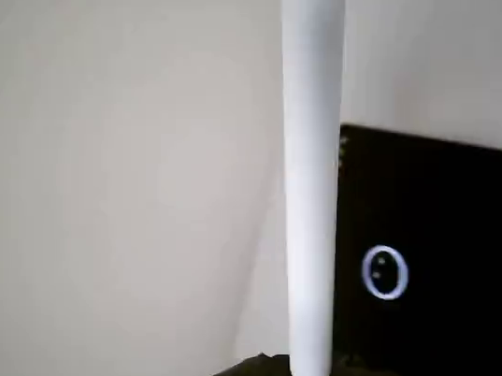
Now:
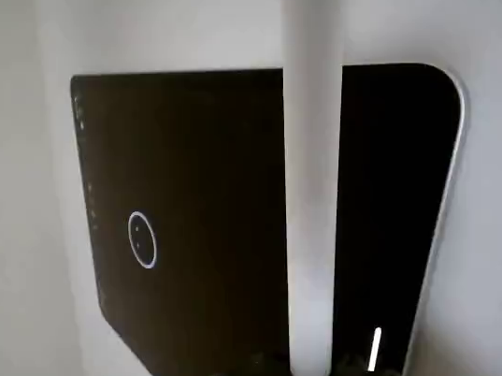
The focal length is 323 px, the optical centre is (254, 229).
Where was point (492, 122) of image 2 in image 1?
out of view
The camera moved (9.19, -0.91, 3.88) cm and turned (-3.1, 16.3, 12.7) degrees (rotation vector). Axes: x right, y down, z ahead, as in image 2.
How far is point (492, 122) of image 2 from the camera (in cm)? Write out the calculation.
Same point in image 1: out of view, so can't triangulate
Estimated depth: about 6.9 cm
